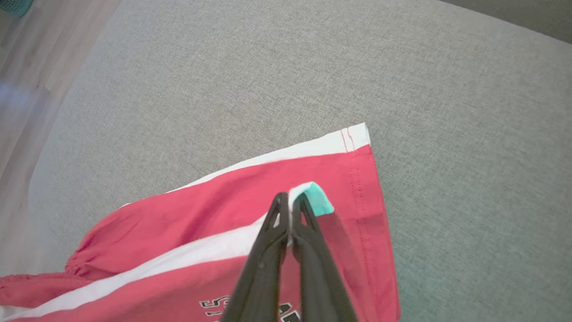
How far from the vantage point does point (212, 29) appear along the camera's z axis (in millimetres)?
280

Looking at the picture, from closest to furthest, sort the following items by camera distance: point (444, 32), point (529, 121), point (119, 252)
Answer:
1. point (529, 121)
2. point (444, 32)
3. point (119, 252)

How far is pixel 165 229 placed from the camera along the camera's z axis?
7.94 inches

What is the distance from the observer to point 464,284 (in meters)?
0.135

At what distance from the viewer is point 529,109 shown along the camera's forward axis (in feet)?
0.454

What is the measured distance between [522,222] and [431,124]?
0.083 m

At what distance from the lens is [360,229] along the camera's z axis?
0.520 feet

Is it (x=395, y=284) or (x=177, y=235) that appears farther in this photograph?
(x=177, y=235)

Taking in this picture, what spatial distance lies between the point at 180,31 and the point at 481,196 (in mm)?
393

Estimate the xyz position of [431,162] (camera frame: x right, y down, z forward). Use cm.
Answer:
(10.2, -1.2, 15.4)

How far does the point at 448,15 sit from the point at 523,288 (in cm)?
20.5

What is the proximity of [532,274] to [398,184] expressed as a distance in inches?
3.58

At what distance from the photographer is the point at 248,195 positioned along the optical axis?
7.72 inches

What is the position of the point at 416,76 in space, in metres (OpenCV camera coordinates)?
(0.102, -0.080, 0.170)

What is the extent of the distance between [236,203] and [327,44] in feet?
0.561

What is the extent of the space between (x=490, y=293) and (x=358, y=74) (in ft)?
0.597

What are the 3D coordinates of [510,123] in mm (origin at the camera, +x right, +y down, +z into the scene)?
(149, -37, 141)

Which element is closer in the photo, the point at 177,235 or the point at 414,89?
the point at 414,89

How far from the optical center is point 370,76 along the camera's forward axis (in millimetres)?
184

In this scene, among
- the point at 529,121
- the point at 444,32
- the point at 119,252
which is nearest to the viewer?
the point at 529,121

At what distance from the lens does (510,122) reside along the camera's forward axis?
5.56 inches

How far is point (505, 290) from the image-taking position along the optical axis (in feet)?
0.414
